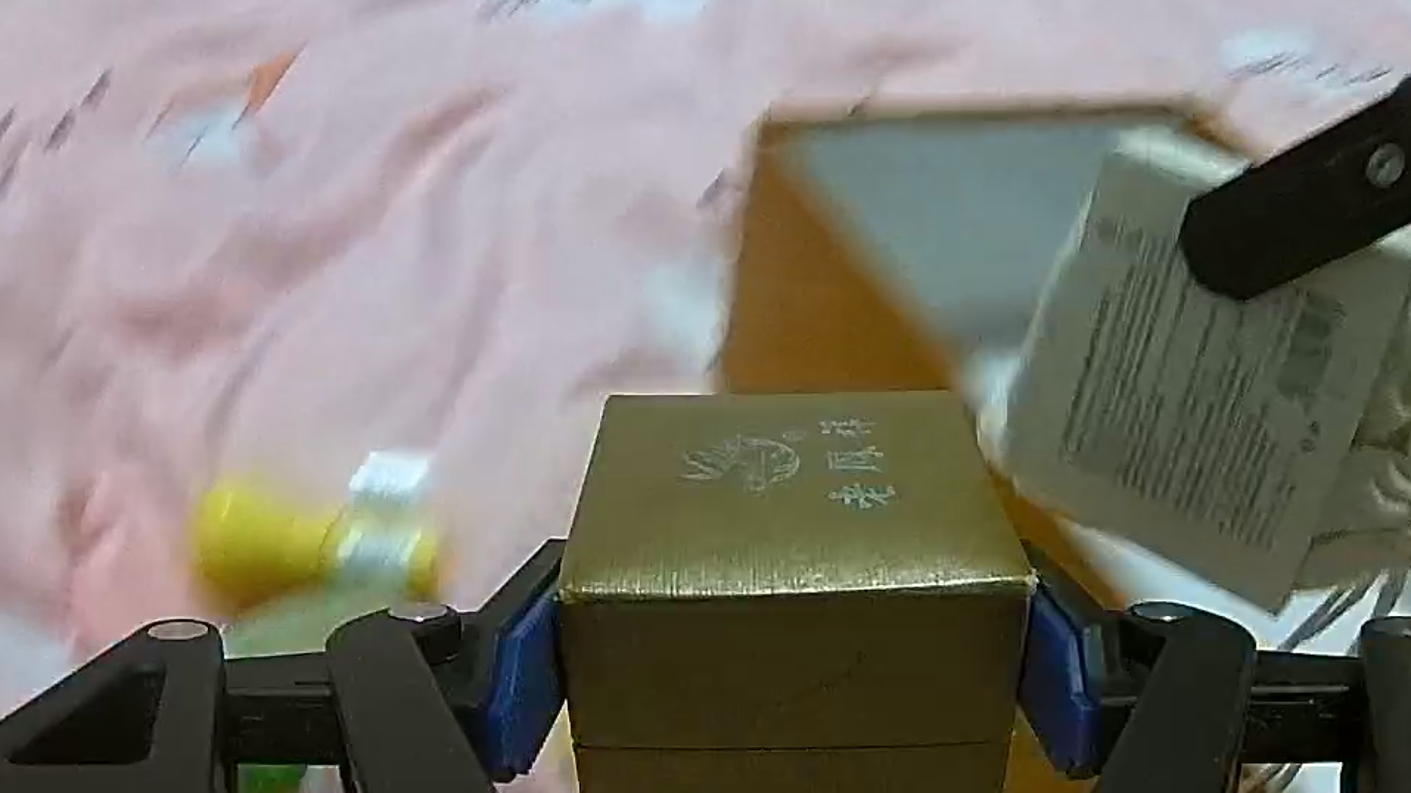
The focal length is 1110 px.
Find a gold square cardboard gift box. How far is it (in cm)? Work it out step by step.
Pixel: (786, 600)
Endpoints: (561, 615), (1026, 615)
Size in pixels = 1026 - 561 = 465 px
Physical size ~ 5.3 cm
Depth = focal length * physical size / size in pixels = 1110 * 5.3 / 465 = 12.7 cm
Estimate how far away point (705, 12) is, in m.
0.665
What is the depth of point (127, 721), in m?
0.078
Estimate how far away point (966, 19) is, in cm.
68.9
